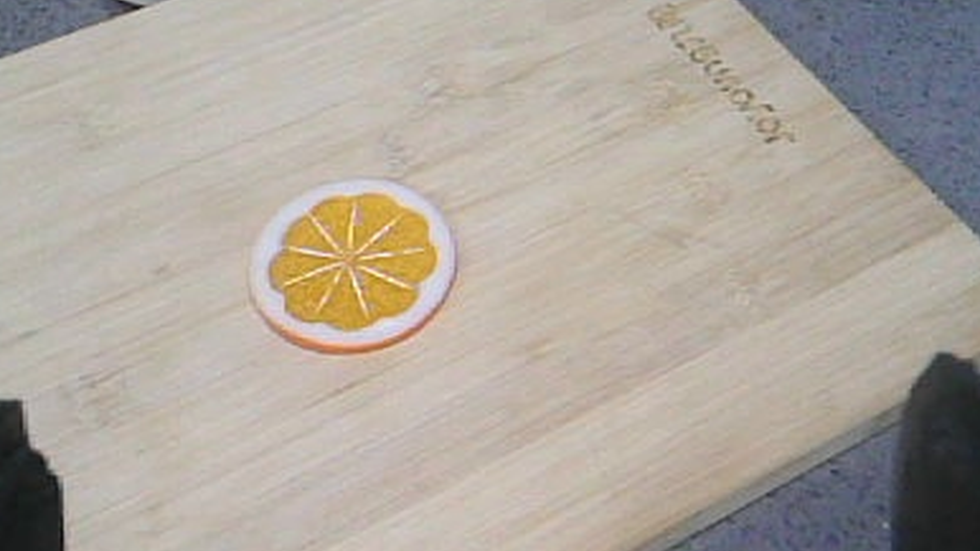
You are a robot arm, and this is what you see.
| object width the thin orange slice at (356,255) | 57 mm |
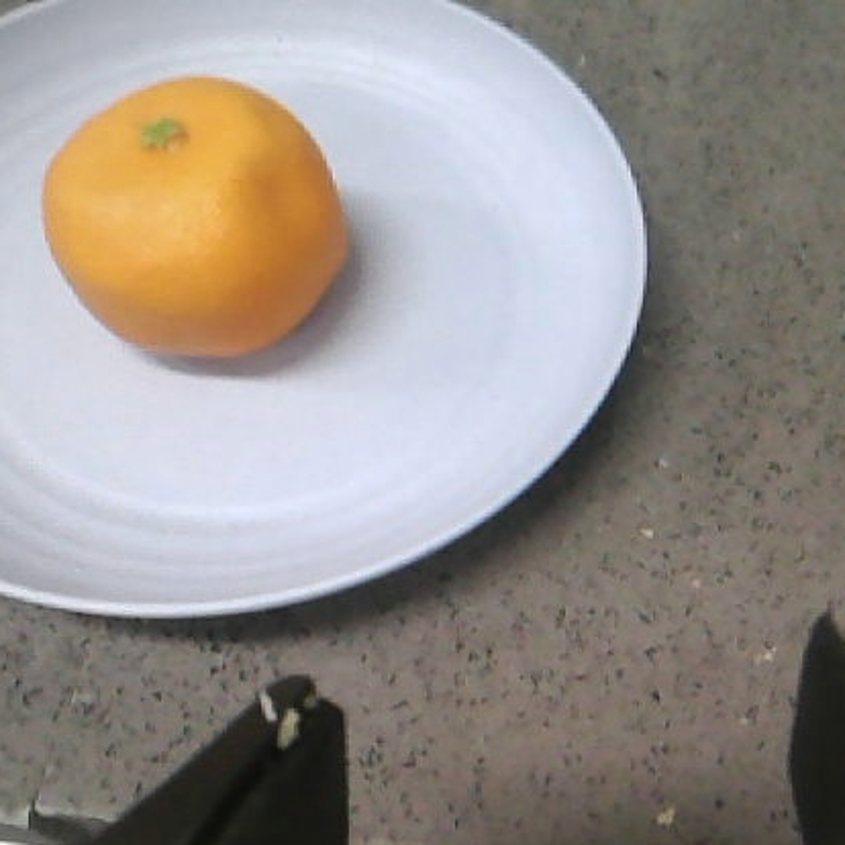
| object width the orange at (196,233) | 71 mm |
